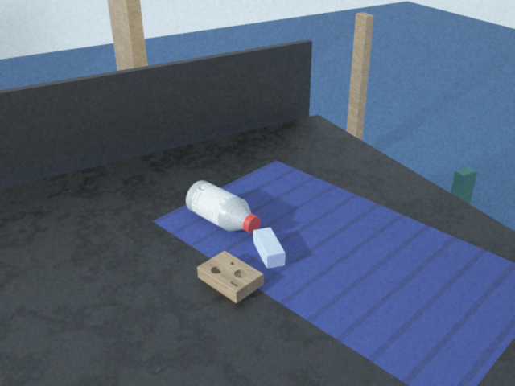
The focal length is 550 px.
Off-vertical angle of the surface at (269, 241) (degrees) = 90
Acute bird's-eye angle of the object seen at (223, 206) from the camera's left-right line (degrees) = 43
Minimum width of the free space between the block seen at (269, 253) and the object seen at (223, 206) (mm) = 6
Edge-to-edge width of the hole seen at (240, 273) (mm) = 21
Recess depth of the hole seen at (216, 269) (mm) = 12
